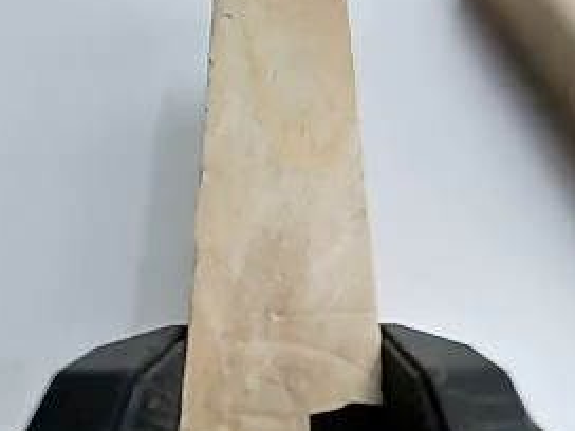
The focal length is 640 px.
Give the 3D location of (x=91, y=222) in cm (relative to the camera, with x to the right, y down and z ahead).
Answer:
(-4.2, 0.2, 13.6)

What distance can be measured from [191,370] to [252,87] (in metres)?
0.056

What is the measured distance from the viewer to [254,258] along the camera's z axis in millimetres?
99

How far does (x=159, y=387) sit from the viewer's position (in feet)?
0.247

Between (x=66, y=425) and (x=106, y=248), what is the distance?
0.072 m

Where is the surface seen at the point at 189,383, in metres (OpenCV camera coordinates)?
(-0.014, 0.023, 0.086)

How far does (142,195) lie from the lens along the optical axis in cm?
14.0

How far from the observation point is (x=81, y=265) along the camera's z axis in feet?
0.423

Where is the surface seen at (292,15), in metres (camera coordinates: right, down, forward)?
(0.001, -0.038, 0.131)

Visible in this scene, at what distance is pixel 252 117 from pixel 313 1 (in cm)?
3.2

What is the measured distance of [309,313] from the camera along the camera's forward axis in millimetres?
93

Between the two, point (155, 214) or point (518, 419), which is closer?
point (518, 419)

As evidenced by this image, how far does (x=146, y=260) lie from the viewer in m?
0.130

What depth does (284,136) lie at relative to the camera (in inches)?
4.48

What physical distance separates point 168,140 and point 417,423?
100 mm

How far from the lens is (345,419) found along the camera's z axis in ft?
0.273

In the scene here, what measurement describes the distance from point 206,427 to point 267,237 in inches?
1.26

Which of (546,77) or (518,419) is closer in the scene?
(518,419)

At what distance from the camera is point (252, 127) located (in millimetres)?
115
